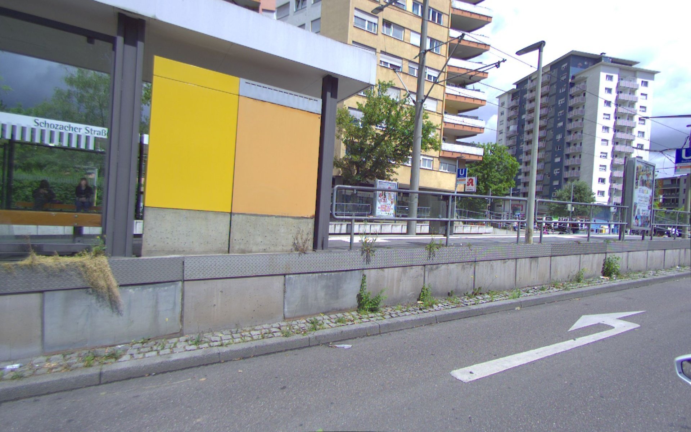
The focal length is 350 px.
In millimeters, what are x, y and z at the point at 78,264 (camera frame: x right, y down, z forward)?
(-2613, 424, 3432)

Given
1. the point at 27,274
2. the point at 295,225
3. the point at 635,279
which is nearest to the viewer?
the point at 27,274

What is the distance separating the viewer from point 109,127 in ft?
11.7

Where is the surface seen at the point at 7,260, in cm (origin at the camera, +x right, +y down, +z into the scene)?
(-308, 36, 320)

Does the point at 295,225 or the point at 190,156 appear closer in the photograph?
the point at 190,156

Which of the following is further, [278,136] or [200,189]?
[278,136]

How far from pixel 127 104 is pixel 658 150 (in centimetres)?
3706

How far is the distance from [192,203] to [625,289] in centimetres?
875

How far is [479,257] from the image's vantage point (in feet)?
21.3

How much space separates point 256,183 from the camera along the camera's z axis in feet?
14.3

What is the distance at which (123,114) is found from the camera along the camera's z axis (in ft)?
12.1

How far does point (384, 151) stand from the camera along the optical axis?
84.1ft

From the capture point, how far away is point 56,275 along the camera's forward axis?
335cm

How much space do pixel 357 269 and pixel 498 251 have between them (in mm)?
3191

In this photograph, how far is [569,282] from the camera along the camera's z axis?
7560mm

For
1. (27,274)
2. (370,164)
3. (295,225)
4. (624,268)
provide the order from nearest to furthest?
(27,274), (295,225), (624,268), (370,164)

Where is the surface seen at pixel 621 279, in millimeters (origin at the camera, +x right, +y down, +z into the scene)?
(6384, 1359, 8270)

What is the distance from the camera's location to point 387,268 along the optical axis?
5412mm

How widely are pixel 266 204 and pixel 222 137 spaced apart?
3.01ft

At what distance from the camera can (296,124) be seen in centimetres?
463

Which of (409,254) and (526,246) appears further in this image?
(526,246)

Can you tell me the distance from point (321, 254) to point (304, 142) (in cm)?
146

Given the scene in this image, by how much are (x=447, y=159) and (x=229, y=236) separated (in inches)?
1379
